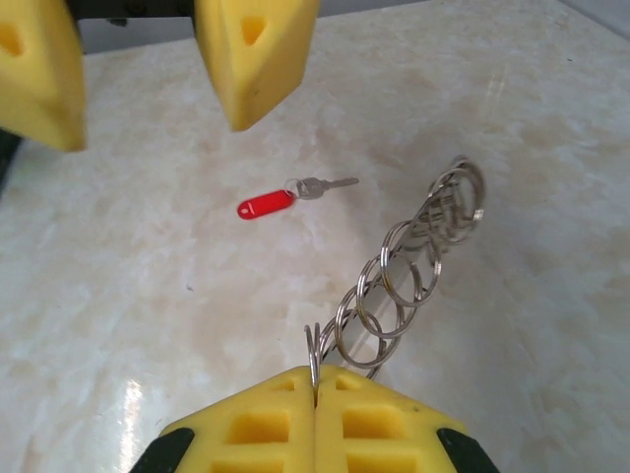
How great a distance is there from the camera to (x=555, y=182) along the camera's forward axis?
32.1 cm

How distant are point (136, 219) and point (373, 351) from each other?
225mm

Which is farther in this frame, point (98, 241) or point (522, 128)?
point (522, 128)

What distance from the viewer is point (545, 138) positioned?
358 millimetres

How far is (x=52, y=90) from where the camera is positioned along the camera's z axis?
65 millimetres

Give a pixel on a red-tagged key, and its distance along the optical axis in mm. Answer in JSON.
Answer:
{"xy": [266, 205], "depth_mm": 321}

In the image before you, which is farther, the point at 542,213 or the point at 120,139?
the point at 120,139

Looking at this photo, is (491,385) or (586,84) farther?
(586,84)

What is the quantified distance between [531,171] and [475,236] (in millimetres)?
94

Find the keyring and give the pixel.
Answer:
(404,276)

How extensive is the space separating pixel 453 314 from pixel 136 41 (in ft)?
2.02

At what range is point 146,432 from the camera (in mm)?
218

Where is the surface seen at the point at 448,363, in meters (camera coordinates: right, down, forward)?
(0.080, 0.073, 0.231)

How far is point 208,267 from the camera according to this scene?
29.0cm

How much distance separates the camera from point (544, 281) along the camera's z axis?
26.2cm

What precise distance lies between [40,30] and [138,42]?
0.64 metres

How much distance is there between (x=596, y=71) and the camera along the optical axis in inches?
16.75

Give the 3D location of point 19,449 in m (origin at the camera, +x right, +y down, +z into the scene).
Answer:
(-0.167, 0.118, 0.217)

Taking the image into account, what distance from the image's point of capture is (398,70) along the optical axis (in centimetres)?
45.7
